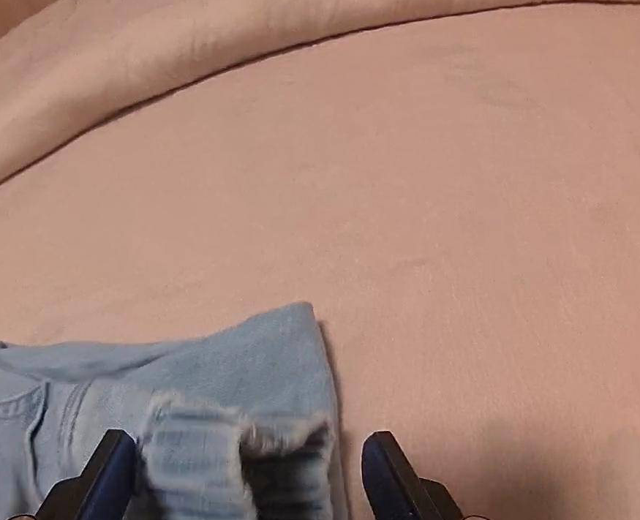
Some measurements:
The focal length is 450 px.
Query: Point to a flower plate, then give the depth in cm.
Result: I can't find the flower plate in this picture.
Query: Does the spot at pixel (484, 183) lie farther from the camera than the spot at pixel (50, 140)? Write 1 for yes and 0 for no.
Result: 0
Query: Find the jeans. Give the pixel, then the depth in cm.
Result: (183, 378), 17cm
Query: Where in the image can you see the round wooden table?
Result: I can't tell, because I don't see any round wooden table.
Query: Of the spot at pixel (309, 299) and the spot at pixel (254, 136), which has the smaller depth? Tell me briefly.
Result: It looks like the spot at pixel (309, 299) is nearer.
